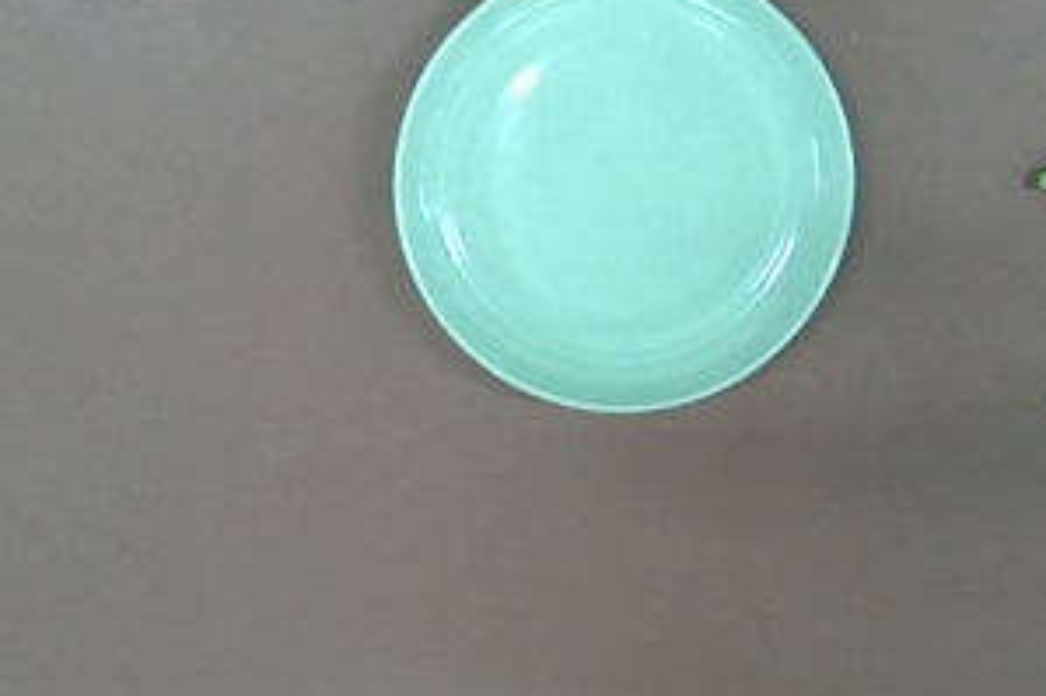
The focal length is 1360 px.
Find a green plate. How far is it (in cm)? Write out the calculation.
Pixel: (624, 159)
Opposite edges: (397, 183), (851, 183)
Apparent span = 851 − 397 = 454 px
Actual span ≈ 19.9 cm
Distance from the camera = focal length × actual span ÷ apparent span = 1360 × 19.9 ÷ 454 = 59.6 cm
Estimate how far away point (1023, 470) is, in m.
0.634
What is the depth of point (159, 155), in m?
0.619
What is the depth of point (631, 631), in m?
0.650
